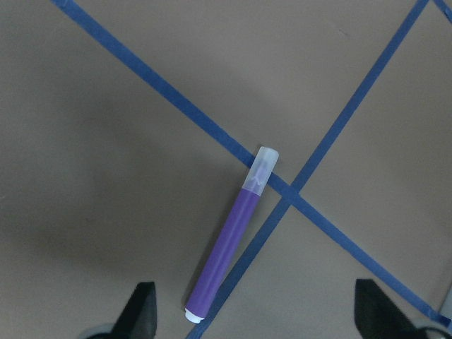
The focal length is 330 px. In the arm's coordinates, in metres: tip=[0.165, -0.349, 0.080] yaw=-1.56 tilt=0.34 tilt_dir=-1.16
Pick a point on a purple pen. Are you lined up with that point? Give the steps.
Purple pen: pixel (196, 307)
Spot straight below the gripper: (212, 253)
Error right in the picture ≈ -0.012 m
Error up in the picture ≈ -0.036 m
Picture right, in the arm's axes = (cos(yaw), sin(yaw)) = (cos(-1.56), sin(-1.56)) = (0.011, -1.000)
Picture up, in the arm's axes = (-sin(yaw), cos(yaw)) = (1.000, 0.011)
Move = error right × picture right + error up × picture up = -0.012 × (0.011, -1.000) + (-0.036) × (1.000, 0.011) = (-0.036, 0.012) m
Goal = tip + move = (0.165, -0.349) + (-0.036, 0.012) = (0.129, -0.337) m
Distance to move = √((-0.036)² + 0.012²) = 0.038 m
Lined up (within 0.02 m)? 0.038 ≥ 0.02, so no
